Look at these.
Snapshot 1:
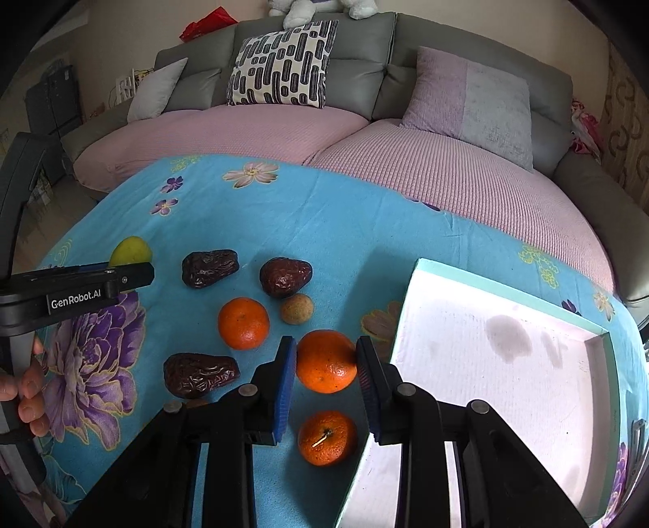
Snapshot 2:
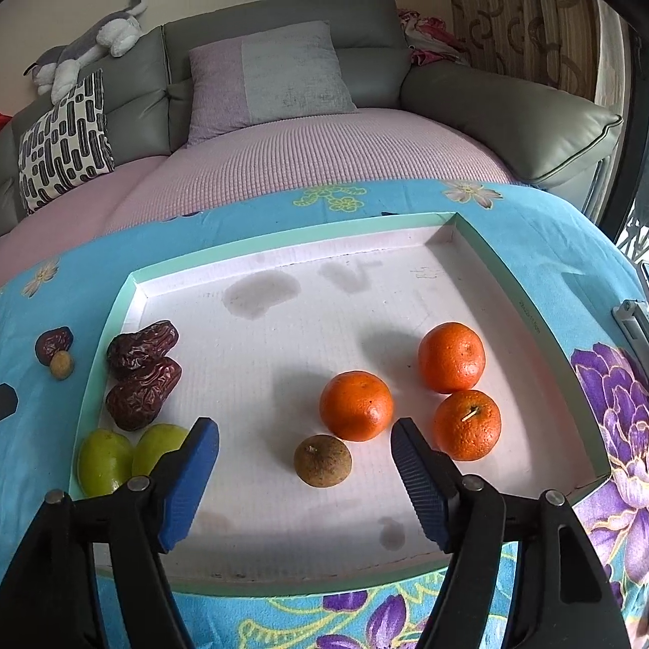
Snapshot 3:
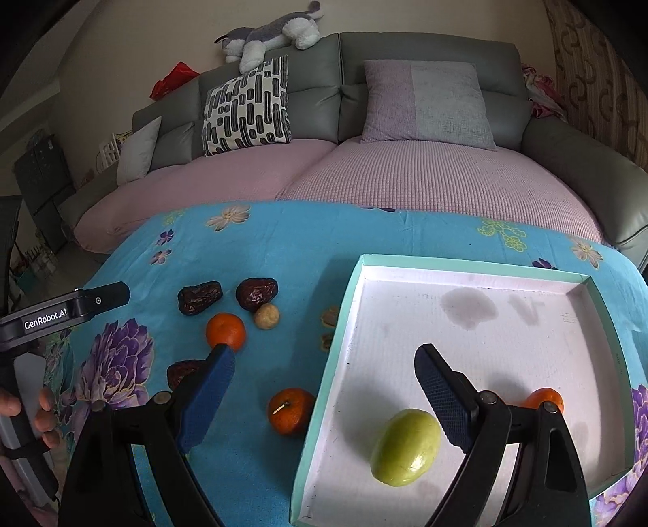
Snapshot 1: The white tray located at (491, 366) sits 16.0 cm from the camera.
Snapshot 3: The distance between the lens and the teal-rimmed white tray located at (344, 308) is 19.3 cm.
